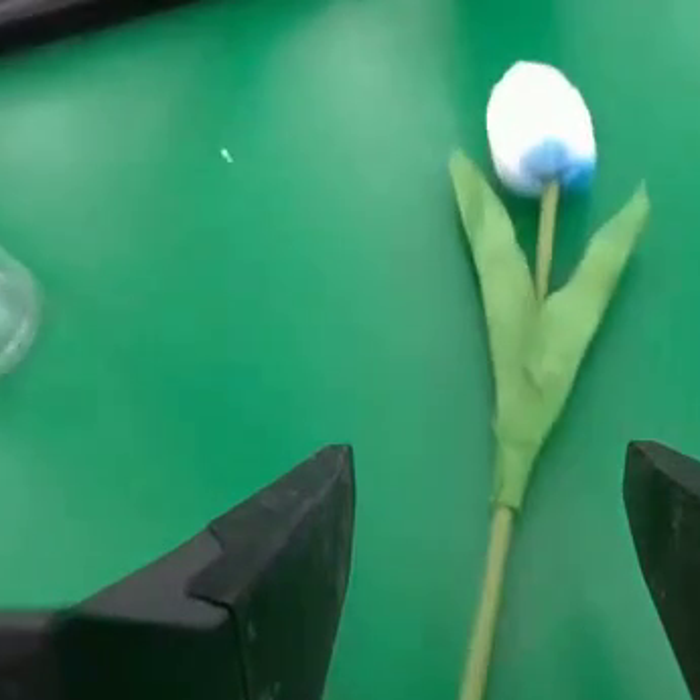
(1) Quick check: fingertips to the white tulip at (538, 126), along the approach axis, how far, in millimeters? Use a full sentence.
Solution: Along where the gripper points, the separation between its tips and the white tulip at (538, 126) is 137 mm.
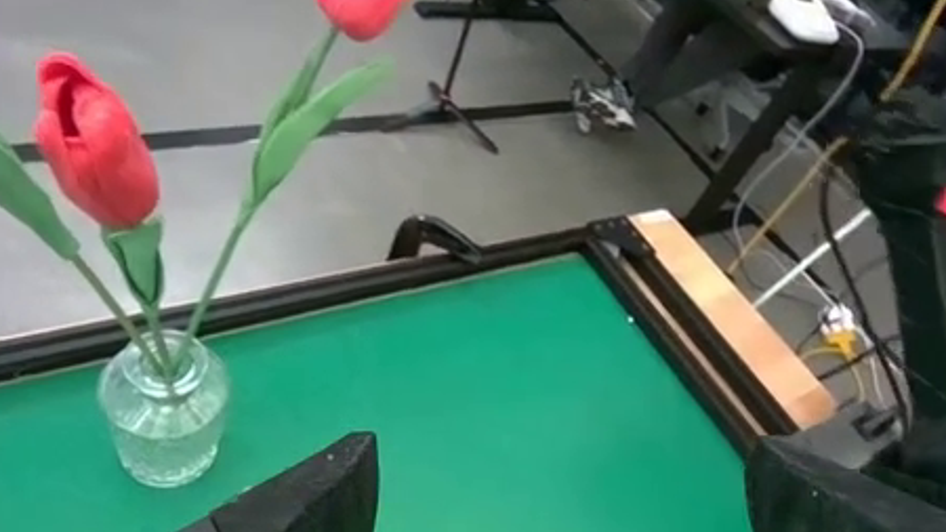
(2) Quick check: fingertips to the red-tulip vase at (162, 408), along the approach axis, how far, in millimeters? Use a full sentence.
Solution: Along where the gripper points, the separation between its tips and the red-tulip vase at (162, 408) is 255 mm.
